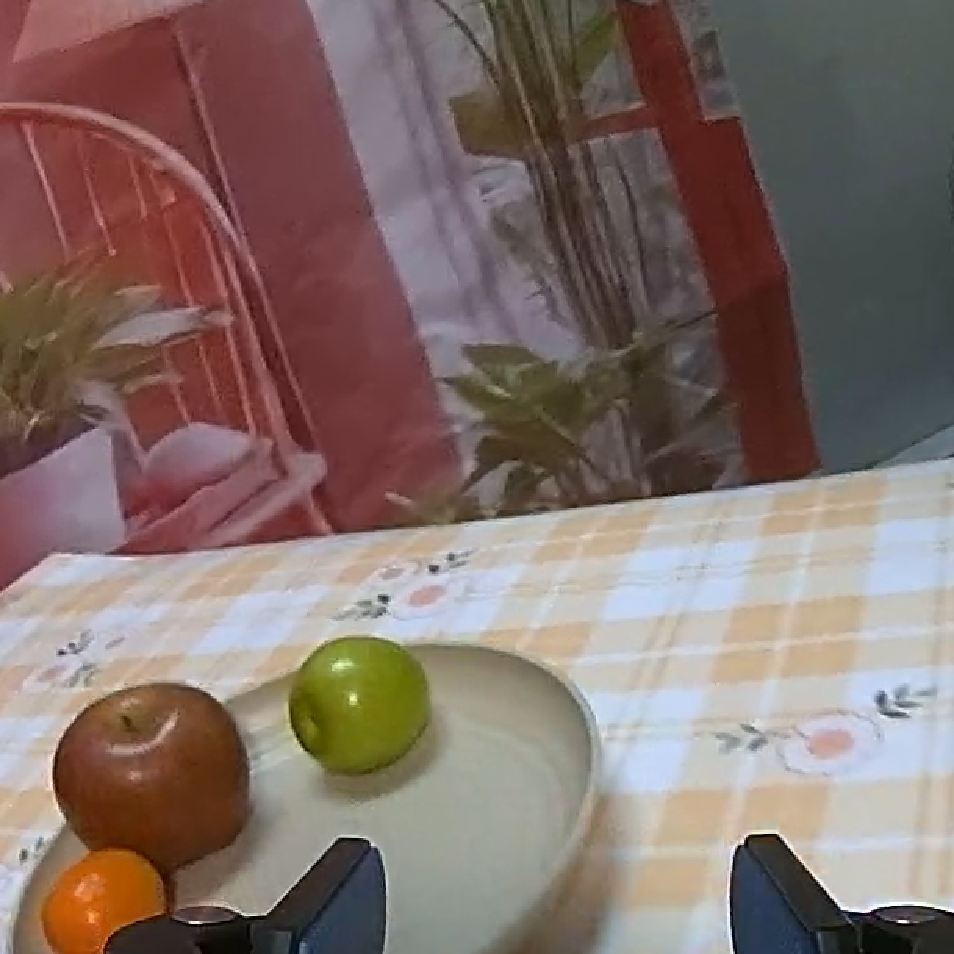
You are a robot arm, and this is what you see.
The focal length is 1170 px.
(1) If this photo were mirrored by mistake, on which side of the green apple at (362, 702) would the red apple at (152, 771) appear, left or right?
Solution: right
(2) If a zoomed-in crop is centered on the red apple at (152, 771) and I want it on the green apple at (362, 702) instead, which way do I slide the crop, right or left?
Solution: right
